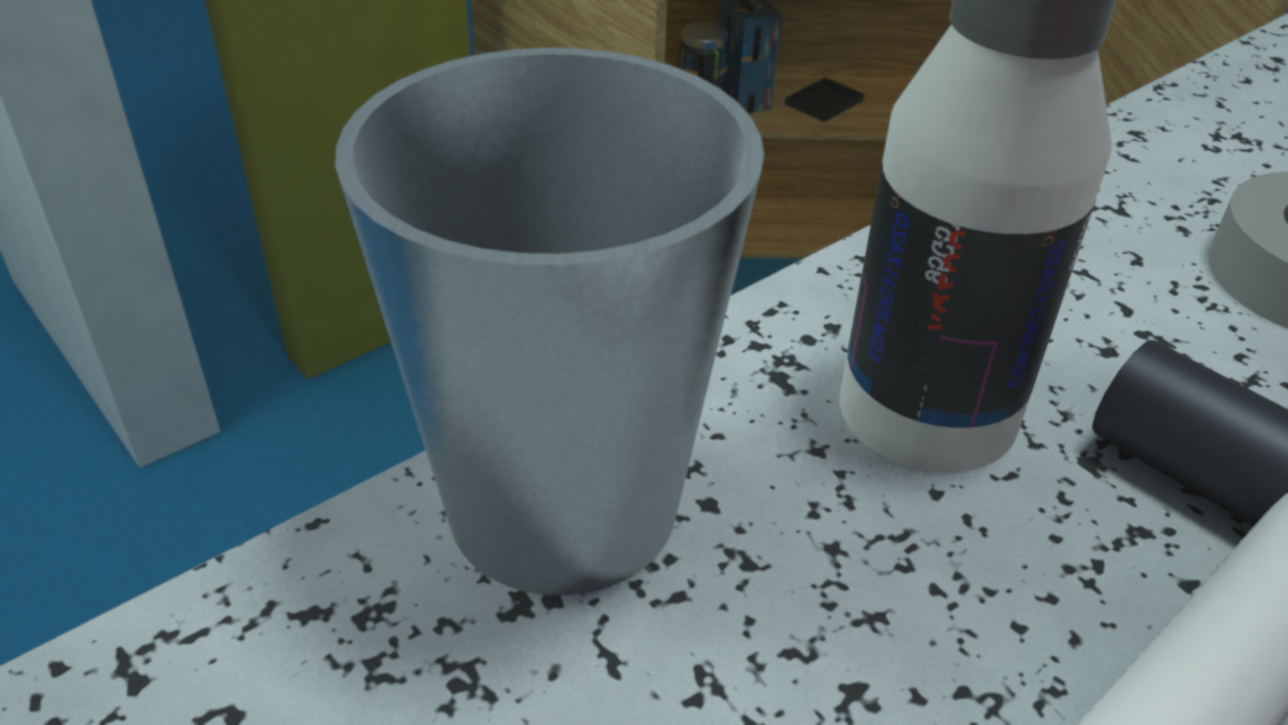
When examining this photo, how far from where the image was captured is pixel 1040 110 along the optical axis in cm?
22.0

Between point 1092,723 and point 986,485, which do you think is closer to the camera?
point 1092,723

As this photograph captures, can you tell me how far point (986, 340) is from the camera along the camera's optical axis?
9.83 inches

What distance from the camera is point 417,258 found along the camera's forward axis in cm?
18.2

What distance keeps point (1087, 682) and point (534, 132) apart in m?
0.160

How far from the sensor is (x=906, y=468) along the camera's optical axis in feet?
0.910

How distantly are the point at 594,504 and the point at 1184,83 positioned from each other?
33.4 centimetres

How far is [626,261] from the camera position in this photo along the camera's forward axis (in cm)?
17.8

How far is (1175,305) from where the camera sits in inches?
12.99

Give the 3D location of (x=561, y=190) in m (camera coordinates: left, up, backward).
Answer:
(0.018, 0.037, -0.246)

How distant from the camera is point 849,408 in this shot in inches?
11.24

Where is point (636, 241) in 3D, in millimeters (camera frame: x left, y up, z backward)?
(2, 26, -248)

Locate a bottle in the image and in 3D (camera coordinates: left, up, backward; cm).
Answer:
[977,230], at (-6.8, 2.7, -23.2)

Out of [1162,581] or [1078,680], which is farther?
[1162,581]

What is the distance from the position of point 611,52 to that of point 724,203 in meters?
0.059

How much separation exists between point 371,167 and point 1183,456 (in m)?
0.191

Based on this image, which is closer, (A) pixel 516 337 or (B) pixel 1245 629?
(A) pixel 516 337

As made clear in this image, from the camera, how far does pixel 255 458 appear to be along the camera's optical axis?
150.5 centimetres
